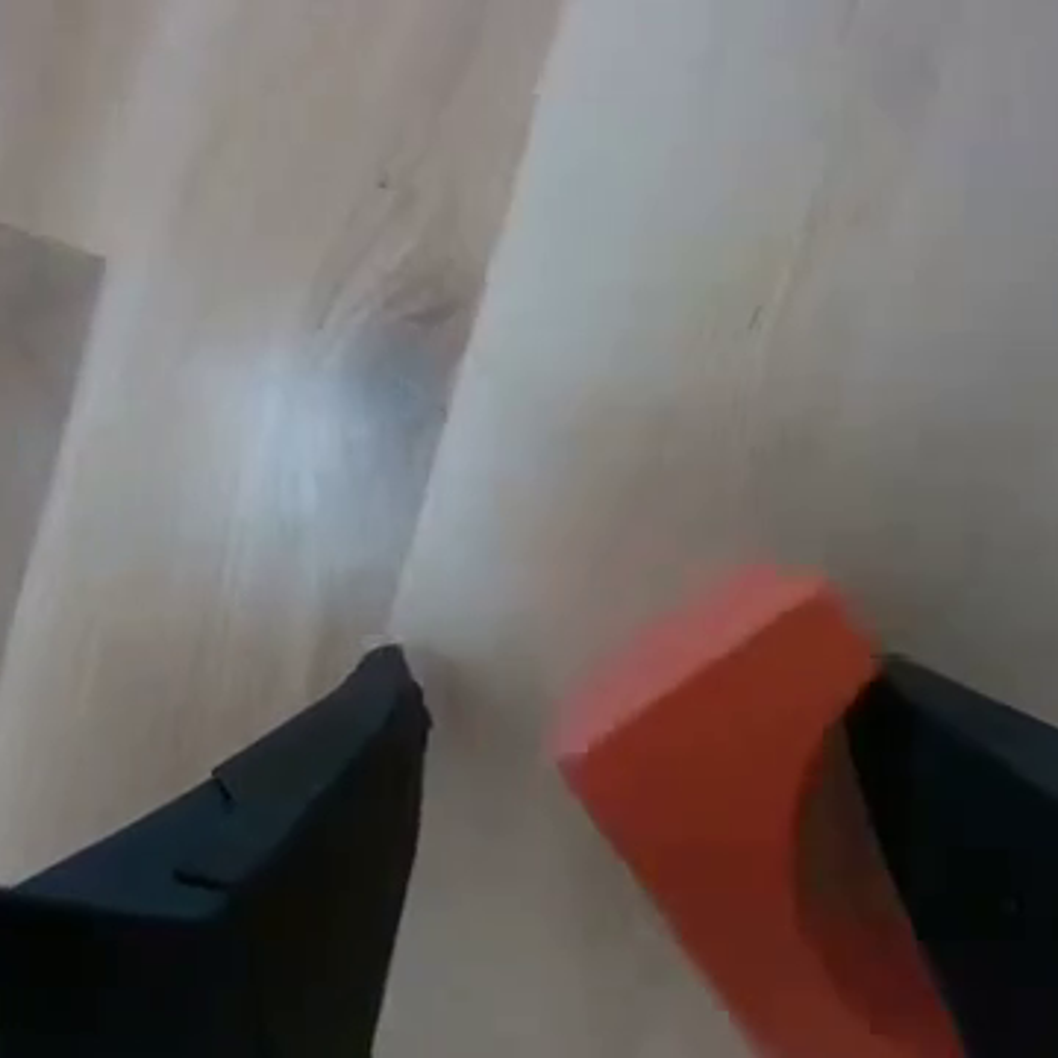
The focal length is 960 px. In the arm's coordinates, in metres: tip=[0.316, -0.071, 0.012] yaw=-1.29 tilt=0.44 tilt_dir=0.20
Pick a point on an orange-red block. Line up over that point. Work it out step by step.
Orange-red block: at (718, 780)
Spot straight below the gripper: (637, 704)
Offset right in the image ≈ 0.007 m
Offset up in the image ≈ -0.006 m
Image right, in the arm's axes = (cos(yaw), sin(yaw)) = (cos(-1.29), sin(-1.29)) = (0.277, -0.961)
Image up, in the arm's axes = (-sin(yaw), cos(yaw)) = (0.961, 0.277)
Move = offset right × image right + offset up × image up = 0.007 × (0.277, -0.961) + (-0.006) × (0.961, 0.277) = (-0.004, -0.008) m
New position = tip + move = (0.316, -0.071) + (-0.004, -0.008) = (0.312, -0.079) m
Length of the move = √((-0.004)² + (-0.008)²) = 0.009 m
Lined up already (within 0.02 m)? 0.009 < 0.02, so yes
